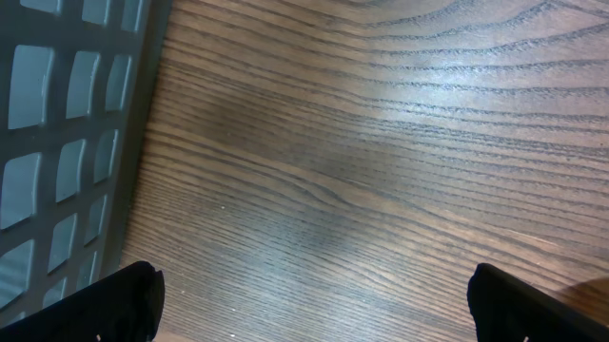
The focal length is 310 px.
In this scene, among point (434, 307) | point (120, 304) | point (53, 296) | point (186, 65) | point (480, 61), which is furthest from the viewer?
point (434, 307)

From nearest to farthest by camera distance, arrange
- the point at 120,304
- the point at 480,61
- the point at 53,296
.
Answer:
the point at 120,304 < the point at 53,296 < the point at 480,61

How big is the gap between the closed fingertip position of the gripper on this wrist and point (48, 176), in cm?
10.2

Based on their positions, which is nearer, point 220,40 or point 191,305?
point 220,40

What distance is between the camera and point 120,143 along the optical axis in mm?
161

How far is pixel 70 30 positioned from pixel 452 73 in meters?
0.173

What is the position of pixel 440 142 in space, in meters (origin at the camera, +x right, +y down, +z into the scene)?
(0.079, -0.017, 0.180)

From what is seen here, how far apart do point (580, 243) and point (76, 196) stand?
274mm

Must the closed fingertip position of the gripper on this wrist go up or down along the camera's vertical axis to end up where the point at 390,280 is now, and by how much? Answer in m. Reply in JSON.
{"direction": "down", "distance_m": 0.040}

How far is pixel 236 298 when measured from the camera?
22.6 centimetres

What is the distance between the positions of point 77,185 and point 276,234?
11.5 centimetres

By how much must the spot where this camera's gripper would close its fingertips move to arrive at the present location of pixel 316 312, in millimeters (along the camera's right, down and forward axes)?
(9, 67, 126)

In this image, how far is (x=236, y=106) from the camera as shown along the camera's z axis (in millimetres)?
190

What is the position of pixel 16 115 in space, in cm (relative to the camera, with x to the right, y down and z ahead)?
(-8.9, -1.7, 9.4)

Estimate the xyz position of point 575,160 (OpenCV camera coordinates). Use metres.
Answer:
(0.152, -0.007, 0.173)

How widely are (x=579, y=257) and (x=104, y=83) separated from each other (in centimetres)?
27.3

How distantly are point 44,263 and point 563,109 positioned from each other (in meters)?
0.264

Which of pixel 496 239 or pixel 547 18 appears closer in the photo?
pixel 547 18

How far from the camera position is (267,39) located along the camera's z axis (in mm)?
177

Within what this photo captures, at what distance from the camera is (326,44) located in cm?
17.4

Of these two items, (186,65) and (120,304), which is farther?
(186,65)

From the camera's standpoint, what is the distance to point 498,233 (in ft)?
0.620

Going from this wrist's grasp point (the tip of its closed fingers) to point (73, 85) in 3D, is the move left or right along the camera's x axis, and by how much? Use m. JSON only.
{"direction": "left", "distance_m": 0.083}

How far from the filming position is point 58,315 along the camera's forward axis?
0.204 feet

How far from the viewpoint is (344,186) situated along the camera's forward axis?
19.4 centimetres

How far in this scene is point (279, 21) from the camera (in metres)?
0.174

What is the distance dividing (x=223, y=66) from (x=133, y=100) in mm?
53
